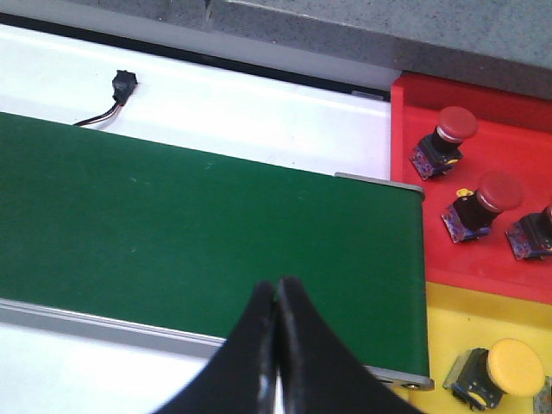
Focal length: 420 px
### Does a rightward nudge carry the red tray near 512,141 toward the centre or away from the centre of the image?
Away from the centre.

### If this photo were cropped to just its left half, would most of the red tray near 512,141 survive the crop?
No.

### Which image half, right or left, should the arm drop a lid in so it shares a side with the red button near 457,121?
Right.

